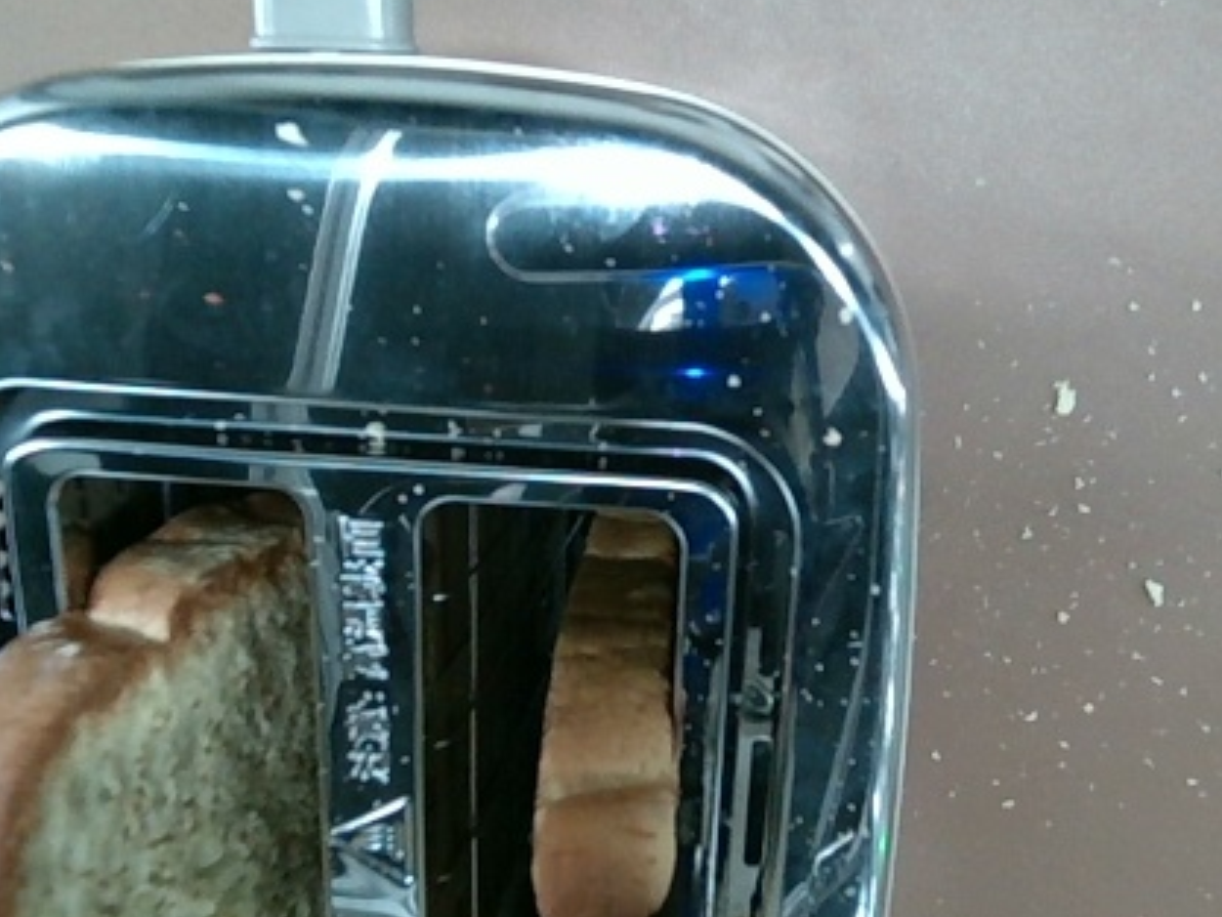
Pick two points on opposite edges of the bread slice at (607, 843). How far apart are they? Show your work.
Physical size ≈ 1.8 cm
Edge pixels: (531, 840), (675, 846)
Apparent size = √((675 - 531)² + (846 - 840)²) = 144 px
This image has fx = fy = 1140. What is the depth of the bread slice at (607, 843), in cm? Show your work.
Depth = focal length × physical size / apparent size = 1140 × 1.8 / 144 = 14.2 cm
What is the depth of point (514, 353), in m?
0.144
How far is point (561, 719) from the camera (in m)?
0.150
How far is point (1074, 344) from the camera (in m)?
0.319
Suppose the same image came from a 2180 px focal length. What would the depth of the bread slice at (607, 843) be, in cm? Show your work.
Depth = focal length × physical size / apparent size = 2180 × 1.8 / 144 = 27.2 cm
